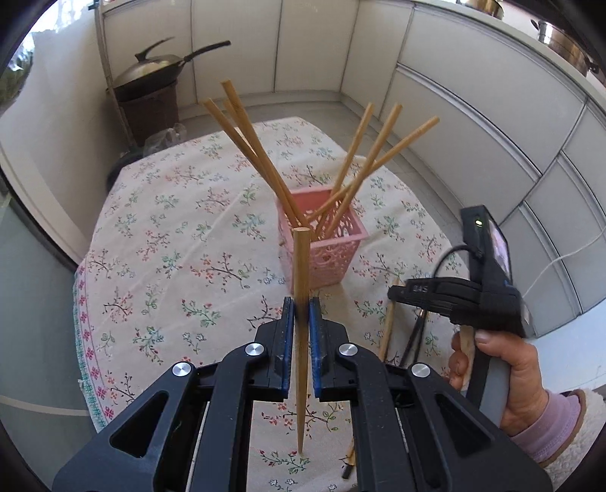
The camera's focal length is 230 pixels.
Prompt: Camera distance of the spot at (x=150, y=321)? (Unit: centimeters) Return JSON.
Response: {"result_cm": 23.6}

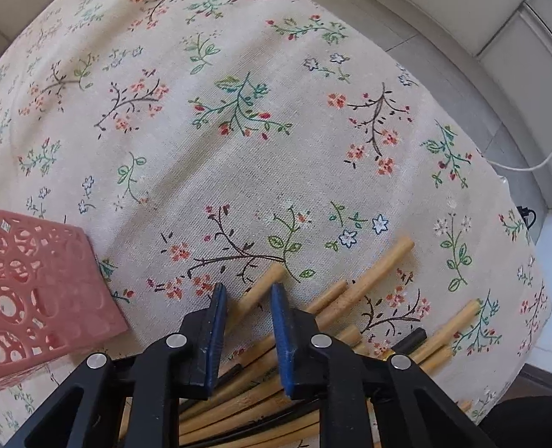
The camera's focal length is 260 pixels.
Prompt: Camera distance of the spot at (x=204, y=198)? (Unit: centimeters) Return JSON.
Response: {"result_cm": 12.7}

